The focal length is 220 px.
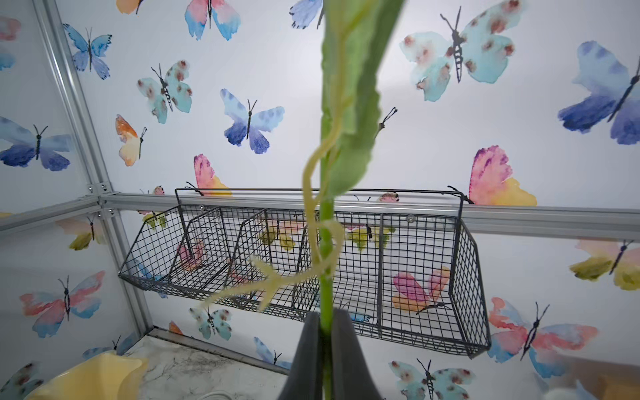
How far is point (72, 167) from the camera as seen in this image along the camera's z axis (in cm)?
54.2

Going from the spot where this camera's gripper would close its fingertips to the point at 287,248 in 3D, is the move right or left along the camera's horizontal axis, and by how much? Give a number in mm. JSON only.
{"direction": "left", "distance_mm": 75}

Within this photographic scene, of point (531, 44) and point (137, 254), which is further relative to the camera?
point (137, 254)

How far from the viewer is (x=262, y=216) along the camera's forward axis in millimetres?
471

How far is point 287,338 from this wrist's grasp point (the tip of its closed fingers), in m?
0.524

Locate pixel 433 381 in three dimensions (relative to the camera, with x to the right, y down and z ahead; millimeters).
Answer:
(220, 337, 441)

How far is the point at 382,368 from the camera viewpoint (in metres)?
0.470

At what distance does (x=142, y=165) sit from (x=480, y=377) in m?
0.833

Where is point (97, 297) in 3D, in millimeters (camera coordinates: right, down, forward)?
(-597, 245, 596)

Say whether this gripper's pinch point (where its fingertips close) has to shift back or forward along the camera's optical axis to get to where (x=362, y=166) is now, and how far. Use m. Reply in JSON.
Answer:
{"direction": "back", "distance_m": 0.018}

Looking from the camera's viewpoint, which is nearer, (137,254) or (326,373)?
(326,373)

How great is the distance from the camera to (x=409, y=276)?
16.38 inches

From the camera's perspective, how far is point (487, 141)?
0.337 m

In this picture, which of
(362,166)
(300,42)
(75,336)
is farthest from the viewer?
(75,336)

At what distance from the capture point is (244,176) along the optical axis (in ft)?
1.550

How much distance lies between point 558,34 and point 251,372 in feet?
2.609

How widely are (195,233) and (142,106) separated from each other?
11.46 inches

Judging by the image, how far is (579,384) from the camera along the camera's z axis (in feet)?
1.200

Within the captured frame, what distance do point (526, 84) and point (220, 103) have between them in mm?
504

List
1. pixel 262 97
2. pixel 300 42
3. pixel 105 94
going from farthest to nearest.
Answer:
pixel 105 94 > pixel 262 97 > pixel 300 42

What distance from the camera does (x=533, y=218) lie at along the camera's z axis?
0.312 m

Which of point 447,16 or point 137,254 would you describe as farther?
point 137,254

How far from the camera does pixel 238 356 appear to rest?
585 millimetres

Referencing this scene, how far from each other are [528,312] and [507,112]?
30.8 centimetres

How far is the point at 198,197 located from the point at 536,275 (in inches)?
25.11

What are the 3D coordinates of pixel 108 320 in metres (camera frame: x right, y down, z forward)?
(-0.590, 0.313, 0.617)

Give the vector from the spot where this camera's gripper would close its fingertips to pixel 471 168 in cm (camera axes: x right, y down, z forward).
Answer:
(23.5, -9.5, 25.7)
